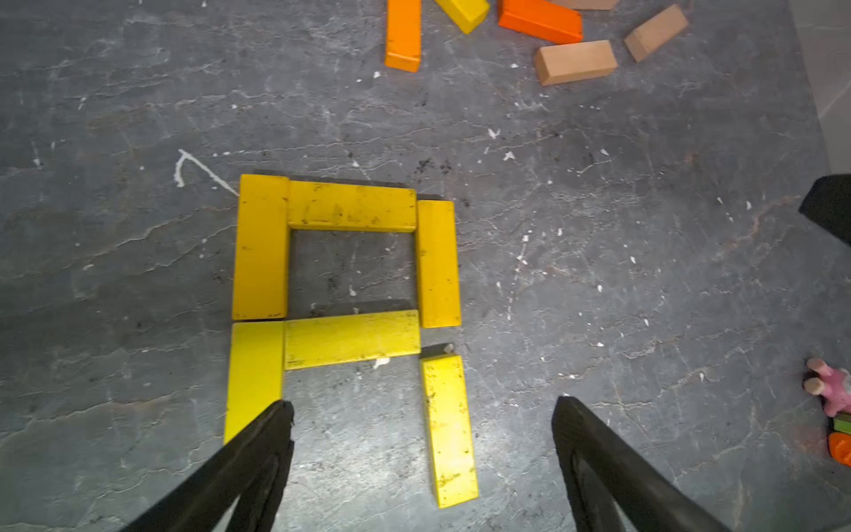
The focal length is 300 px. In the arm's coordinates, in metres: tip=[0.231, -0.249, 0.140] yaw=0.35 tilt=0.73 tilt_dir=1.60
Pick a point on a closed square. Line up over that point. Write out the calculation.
Closed square: pixel (351, 258)
Spot straight below the gripper: (376, 368)
Offset right in the picture ≈ -0.022 m
Offset up in the picture ≈ 0.074 m
Picture right, in the arm's axes = (cos(yaw), sin(yaw)) = (cos(0.35), sin(0.35)) = (0.939, 0.343)
Picture up, in the arm's axes = (-sin(yaw), cos(yaw)) = (-0.343, 0.939)
Move = offset right × picture right + offset up × picture up = -0.022 × (0.939, 0.343) + 0.074 × (-0.343, 0.939) = (-0.046, 0.062) m
New position = tip + move = (0.231, -0.249) + (-0.046, 0.062) = (0.185, -0.187) m
Length of the move = √((-0.046)² + 0.062²) = 0.077 m
Lined up already (within 0.02 m)? 0.077 ≥ 0.02, so no
